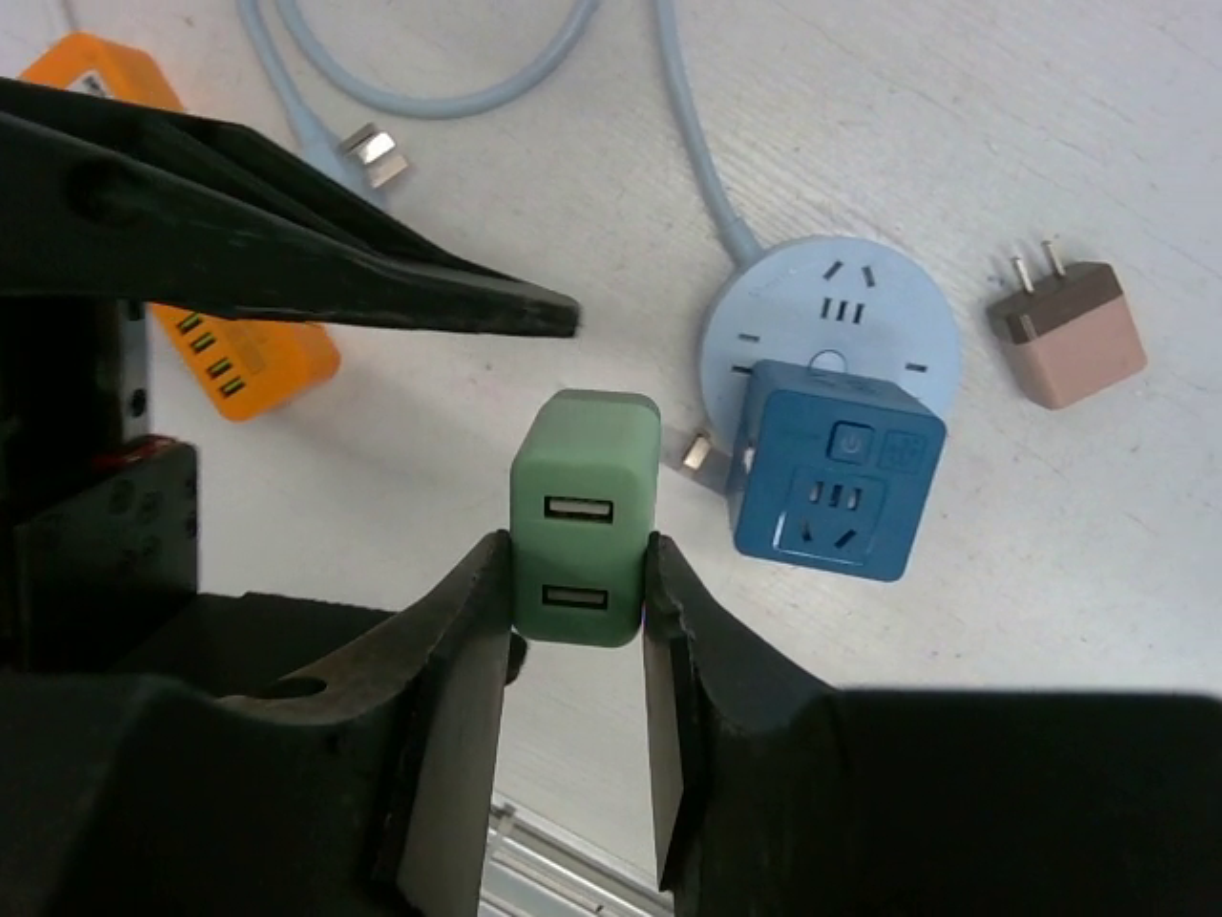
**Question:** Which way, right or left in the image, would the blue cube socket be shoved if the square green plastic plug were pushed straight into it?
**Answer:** right

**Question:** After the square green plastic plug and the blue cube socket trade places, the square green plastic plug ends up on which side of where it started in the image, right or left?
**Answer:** right

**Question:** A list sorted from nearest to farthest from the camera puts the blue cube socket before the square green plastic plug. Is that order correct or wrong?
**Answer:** wrong

